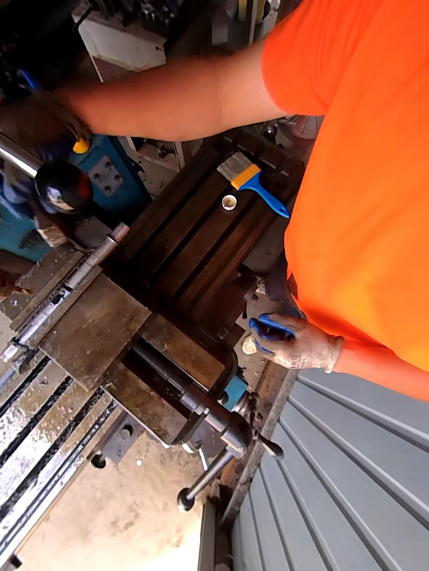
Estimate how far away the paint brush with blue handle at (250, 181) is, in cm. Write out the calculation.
Endpoints: (229, 157), (287, 219)
True span ≈ 19.6 cm
Span in pixels = √((287 − 229)² + (219 − 157)²) = 85 px
Focal length ≈ 220 px
Distance = focal length × true span ÷ span in pixels = 220 × 19.6 ÷ 85 = 50.7 cm
